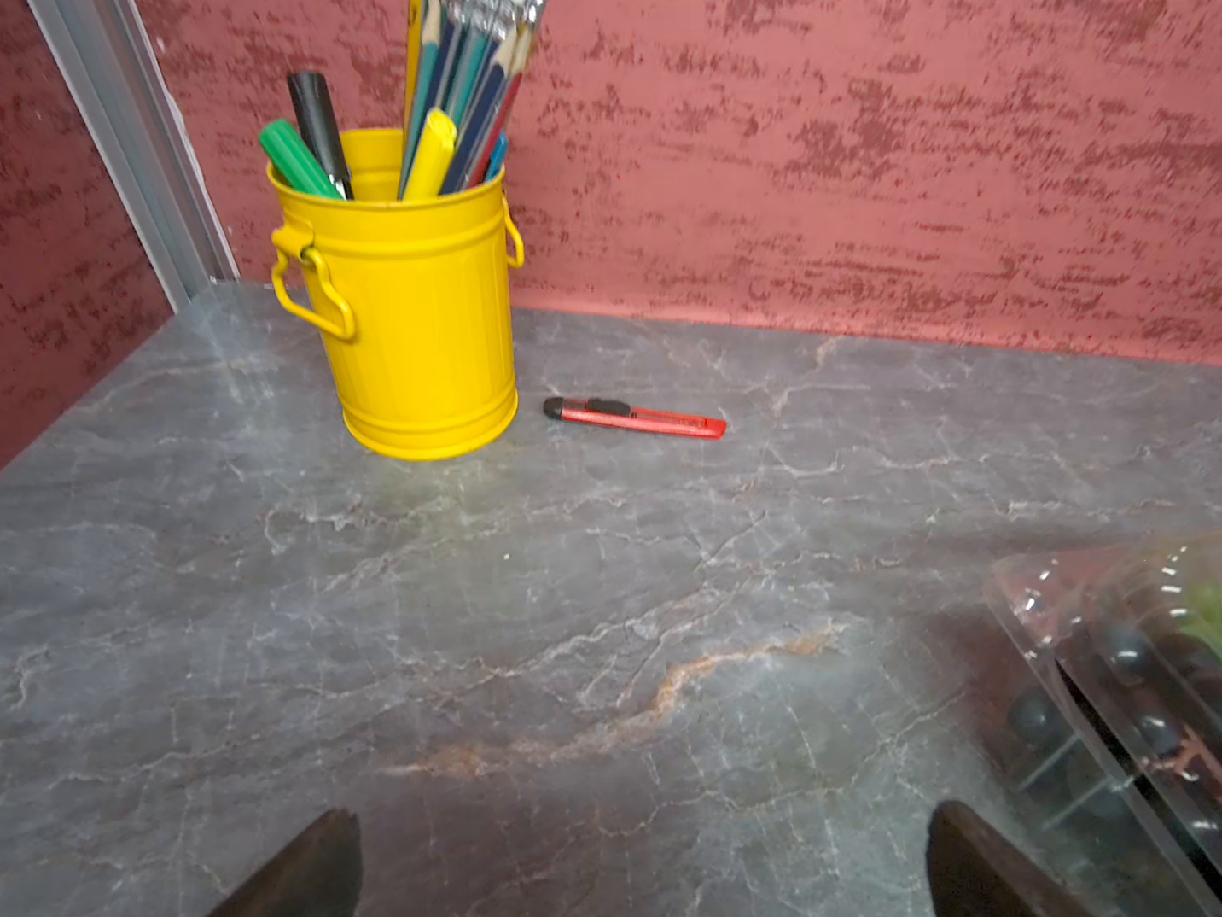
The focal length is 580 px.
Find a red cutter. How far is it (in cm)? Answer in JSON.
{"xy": [633, 417], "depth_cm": 32.2}
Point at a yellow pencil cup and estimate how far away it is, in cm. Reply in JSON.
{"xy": [407, 294], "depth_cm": 23.6}
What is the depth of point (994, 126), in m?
0.36
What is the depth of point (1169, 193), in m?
0.39
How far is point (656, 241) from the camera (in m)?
0.41
